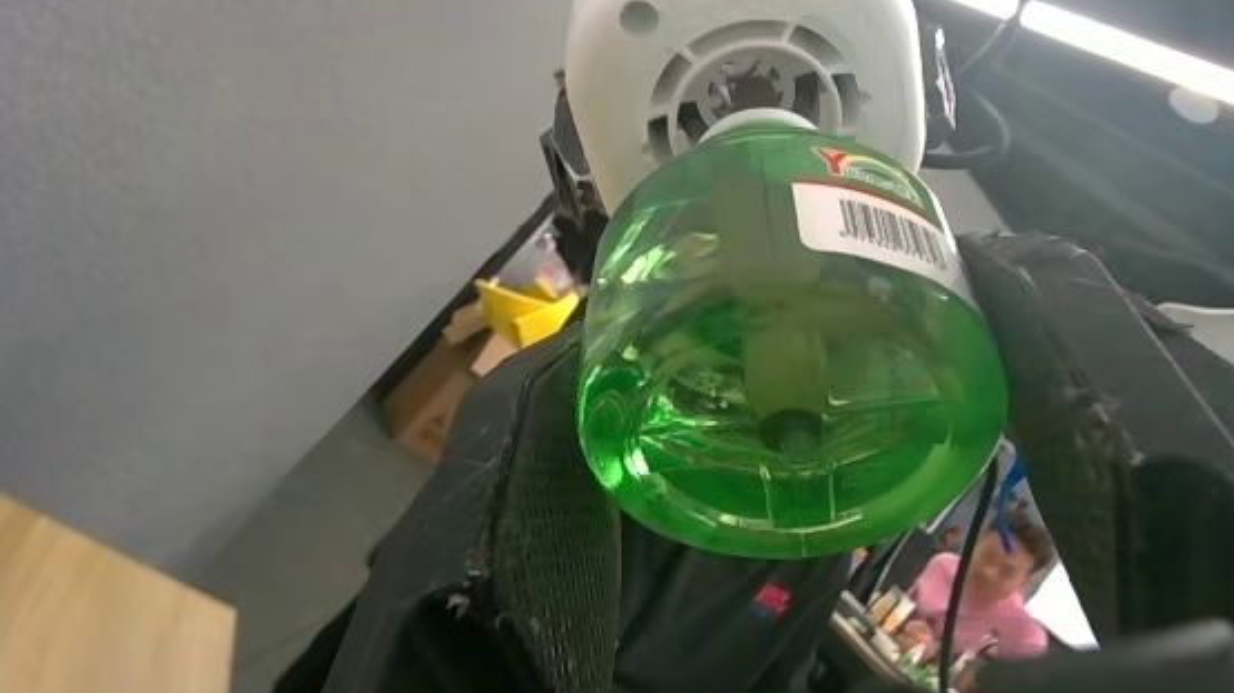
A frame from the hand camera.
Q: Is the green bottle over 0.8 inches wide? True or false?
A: True.
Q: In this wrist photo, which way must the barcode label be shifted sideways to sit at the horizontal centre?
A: Left.
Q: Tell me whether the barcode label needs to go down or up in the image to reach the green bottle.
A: Down.
